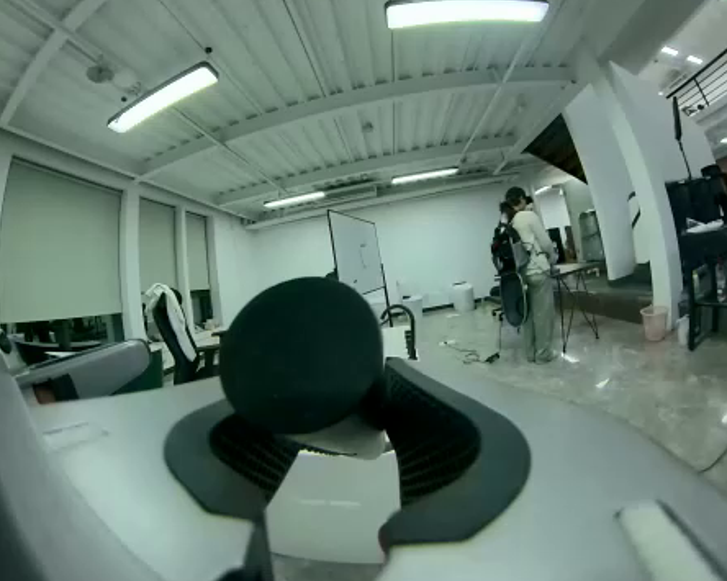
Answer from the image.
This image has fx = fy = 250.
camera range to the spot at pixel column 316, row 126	264 centimetres
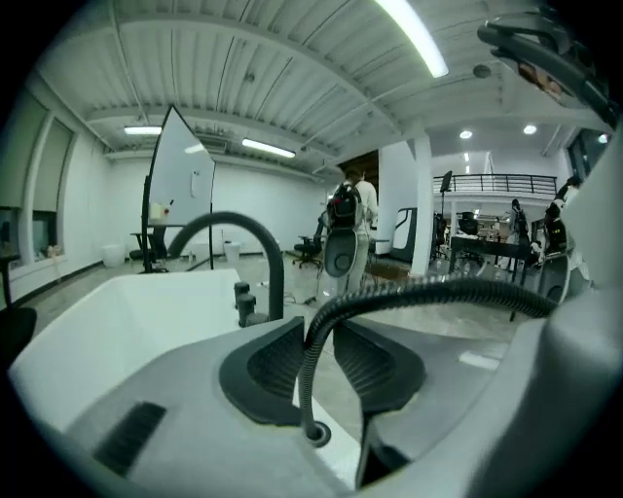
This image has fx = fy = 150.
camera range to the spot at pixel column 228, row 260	318 centimetres
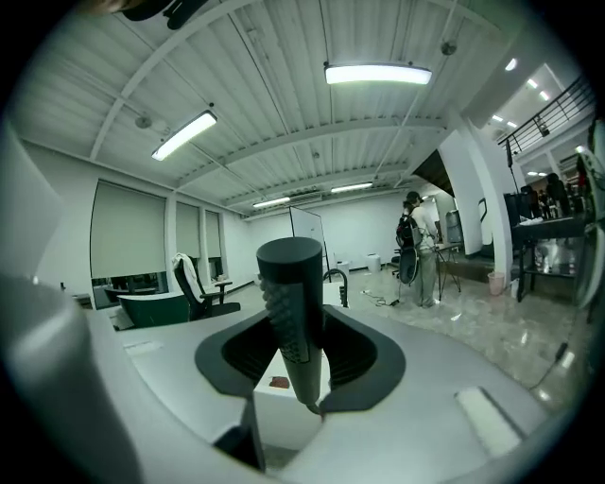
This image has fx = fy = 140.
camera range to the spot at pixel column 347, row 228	494 centimetres
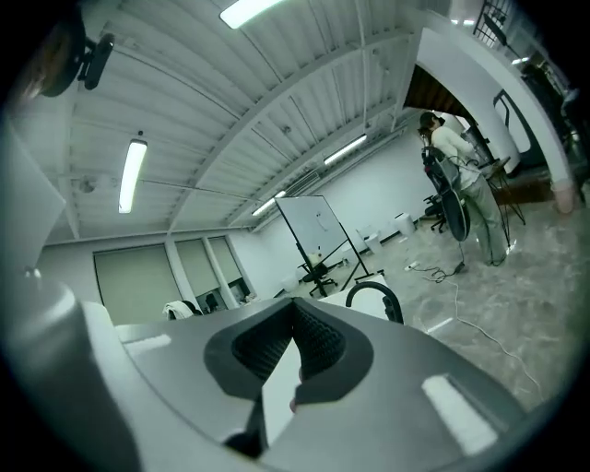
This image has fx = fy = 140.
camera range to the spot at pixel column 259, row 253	488 centimetres
